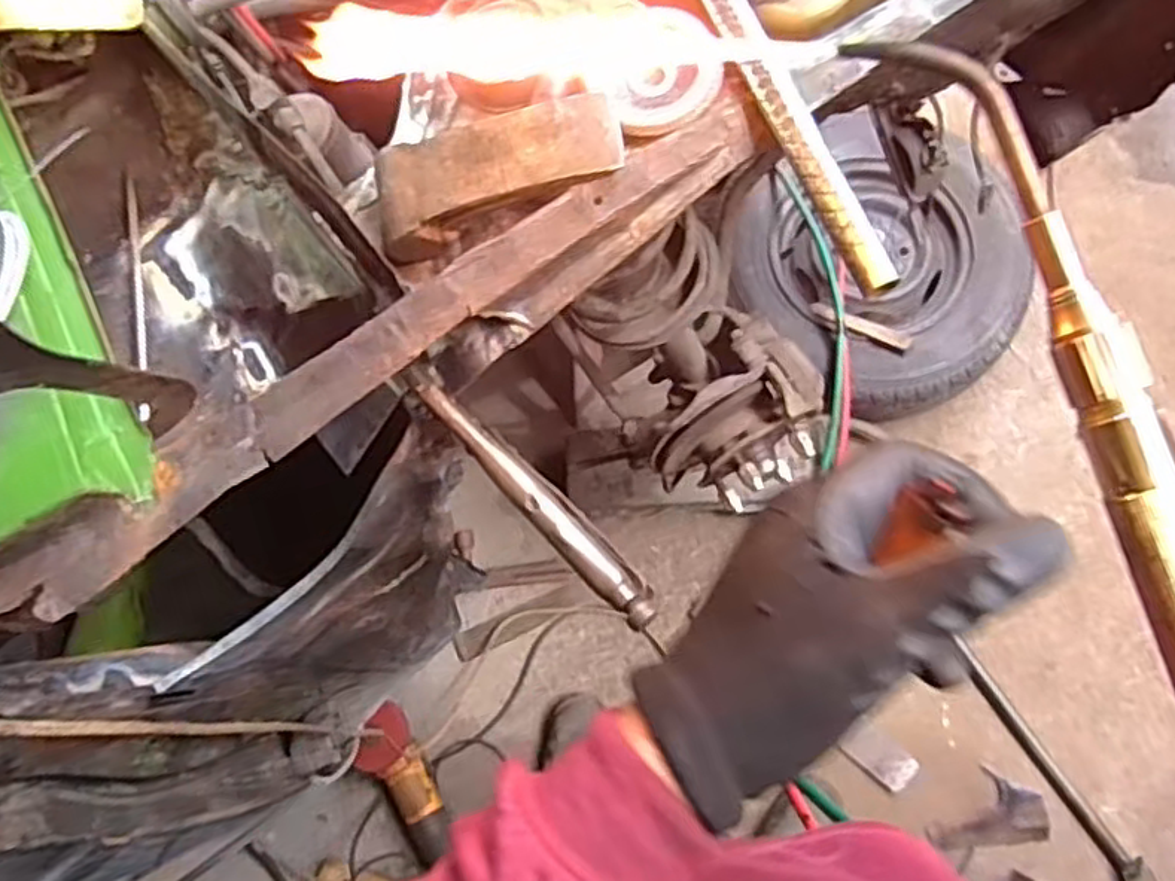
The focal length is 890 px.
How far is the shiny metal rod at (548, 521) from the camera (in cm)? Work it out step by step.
Opposite edges: (424, 381), (650, 623)
True span ~ 18.3 cm
Span in pixels = sqrt((650 - 424)**2 + (623 - 381)**2) = 331 px
Distance = focal length * true span / span in pixels = 890 * 18.3 / 331 = 49.2 cm
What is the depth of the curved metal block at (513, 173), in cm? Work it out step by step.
Opposite edges: (380, 211), (623, 137)
True span ~ 14.9 cm
Span in pixels = sqrt((623 - 380)**2 + (211 - 137)**2) = 254 px
Distance = focal length * true span / span in pixels = 890 * 14.9 / 254 = 52.2 cm
